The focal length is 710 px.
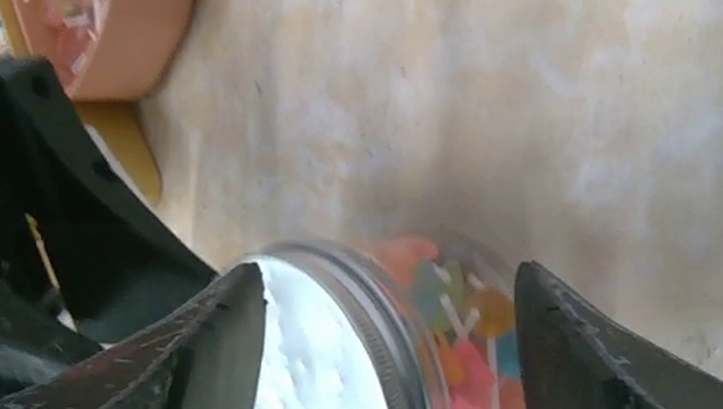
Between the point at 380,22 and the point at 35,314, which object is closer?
the point at 35,314

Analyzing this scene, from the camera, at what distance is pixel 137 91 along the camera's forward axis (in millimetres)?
355

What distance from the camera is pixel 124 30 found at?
0.312 m

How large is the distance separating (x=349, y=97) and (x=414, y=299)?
0.365 ft

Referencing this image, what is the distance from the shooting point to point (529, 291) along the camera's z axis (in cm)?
13.2

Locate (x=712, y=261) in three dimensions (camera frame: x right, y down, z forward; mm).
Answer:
(85, 14, 168)

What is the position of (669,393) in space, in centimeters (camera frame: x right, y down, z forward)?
(3.6, 2.2, 8.2)

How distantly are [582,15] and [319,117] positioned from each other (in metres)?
0.114

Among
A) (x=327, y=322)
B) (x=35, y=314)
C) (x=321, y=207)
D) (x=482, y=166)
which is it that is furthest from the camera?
(x=321, y=207)

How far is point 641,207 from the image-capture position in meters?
0.180

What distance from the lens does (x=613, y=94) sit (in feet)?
0.603

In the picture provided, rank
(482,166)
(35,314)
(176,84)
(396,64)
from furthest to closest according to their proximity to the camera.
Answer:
1. (176,84)
2. (396,64)
3. (482,166)
4. (35,314)

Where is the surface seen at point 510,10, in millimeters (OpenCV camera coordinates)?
(44, -57, 206)

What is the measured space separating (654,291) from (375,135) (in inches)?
4.36

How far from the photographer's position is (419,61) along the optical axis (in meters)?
0.233

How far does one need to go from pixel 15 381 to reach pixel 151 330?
0.356 ft

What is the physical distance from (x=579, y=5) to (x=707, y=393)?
0.133m

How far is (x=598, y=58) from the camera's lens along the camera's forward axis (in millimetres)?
186

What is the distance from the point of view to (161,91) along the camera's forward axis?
359mm

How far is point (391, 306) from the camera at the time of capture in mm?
164

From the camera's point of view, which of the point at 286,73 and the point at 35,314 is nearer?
the point at 35,314

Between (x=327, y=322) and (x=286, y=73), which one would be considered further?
(x=286, y=73)

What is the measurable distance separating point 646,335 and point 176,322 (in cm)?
12.5
